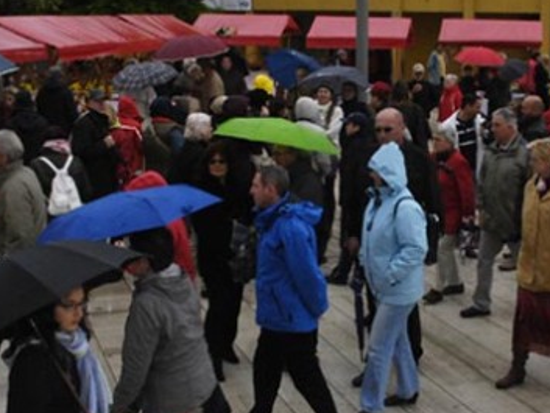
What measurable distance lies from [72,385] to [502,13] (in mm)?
28951

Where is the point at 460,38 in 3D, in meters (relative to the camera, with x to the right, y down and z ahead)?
(4.10, -3.73, 22.64)

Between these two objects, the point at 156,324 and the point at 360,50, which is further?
the point at 360,50

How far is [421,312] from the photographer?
31.4 ft

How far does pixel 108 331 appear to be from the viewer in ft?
30.4

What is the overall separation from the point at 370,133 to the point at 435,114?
1310cm

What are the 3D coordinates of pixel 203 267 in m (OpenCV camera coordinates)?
(-0.53, 0.45, 7.71)

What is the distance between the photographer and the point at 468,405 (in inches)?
293

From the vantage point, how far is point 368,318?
875cm

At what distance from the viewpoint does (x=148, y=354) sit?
206 inches

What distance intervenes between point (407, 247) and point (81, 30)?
13936 mm

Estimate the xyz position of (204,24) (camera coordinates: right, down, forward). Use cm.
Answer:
(-188, -492, 2810)

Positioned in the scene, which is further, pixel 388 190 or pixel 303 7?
pixel 303 7

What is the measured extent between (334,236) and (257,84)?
361 cm

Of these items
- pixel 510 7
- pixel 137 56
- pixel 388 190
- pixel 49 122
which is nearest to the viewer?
pixel 388 190

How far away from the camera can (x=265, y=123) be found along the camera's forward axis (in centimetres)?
721

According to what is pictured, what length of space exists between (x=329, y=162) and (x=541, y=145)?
285 centimetres

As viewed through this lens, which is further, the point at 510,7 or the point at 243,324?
the point at 510,7

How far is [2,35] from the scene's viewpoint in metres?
16.8

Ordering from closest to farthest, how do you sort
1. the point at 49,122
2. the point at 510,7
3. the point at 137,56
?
the point at 49,122 → the point at 137,56 → the point at 510,7

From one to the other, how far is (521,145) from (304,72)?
7.70 meters

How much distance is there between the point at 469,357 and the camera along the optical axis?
8401 millimetres

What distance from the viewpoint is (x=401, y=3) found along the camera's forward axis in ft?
107
